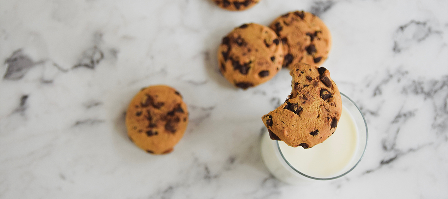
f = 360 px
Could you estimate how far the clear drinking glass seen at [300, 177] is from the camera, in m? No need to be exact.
0.32 metres from the camera.
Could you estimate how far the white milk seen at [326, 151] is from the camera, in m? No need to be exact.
0.31 metres from the camera.
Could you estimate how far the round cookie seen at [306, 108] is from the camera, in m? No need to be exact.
0.27 metres from the camera.
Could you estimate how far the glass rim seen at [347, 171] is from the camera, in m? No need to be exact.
0.30 metres from the camera.
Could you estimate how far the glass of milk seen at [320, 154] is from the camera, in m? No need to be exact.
0.31 metres from the camera.
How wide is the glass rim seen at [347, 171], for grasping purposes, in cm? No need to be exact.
roughly 7 centimetres
